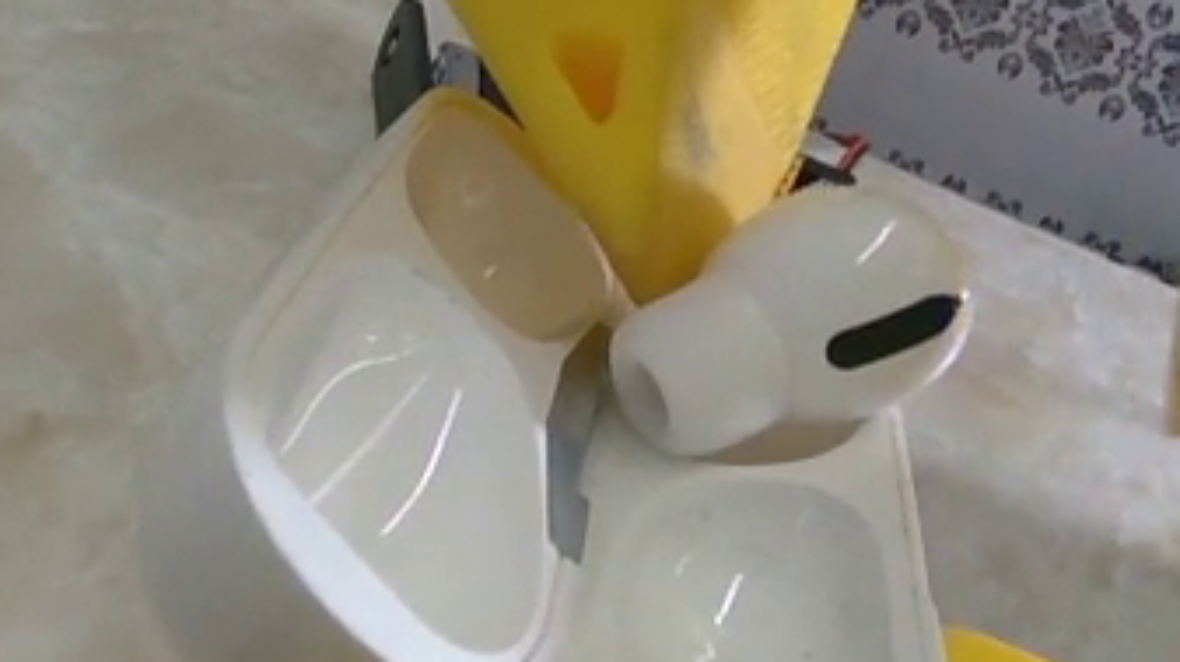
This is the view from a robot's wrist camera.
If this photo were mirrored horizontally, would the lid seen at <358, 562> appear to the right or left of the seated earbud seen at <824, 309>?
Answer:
Right.
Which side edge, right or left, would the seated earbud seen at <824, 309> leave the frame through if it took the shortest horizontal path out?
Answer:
Right.
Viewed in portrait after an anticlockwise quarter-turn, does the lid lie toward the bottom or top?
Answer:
Bottom.
